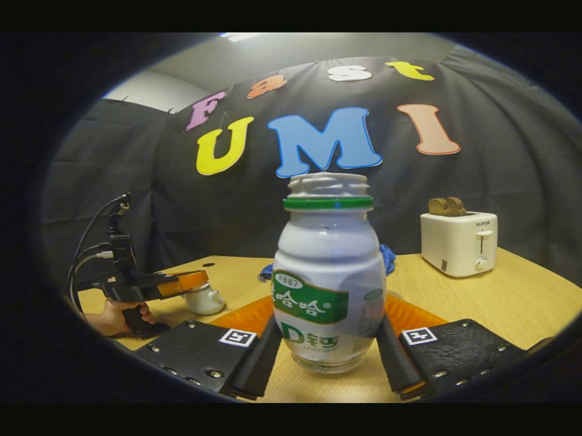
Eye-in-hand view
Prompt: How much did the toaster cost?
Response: The photo doesn't show what the toaster cost, so I can't tell.

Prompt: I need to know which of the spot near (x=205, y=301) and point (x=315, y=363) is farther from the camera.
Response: the spot near (x=205, y=301)

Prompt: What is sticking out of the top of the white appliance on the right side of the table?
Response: Brown slices that look like toast

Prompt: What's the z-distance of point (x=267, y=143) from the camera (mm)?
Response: approx. 635 millimetres

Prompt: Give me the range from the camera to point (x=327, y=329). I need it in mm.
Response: approx. 74 millimetres

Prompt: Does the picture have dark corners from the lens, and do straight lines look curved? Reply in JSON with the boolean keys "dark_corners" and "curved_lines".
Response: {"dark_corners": true, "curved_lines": true}

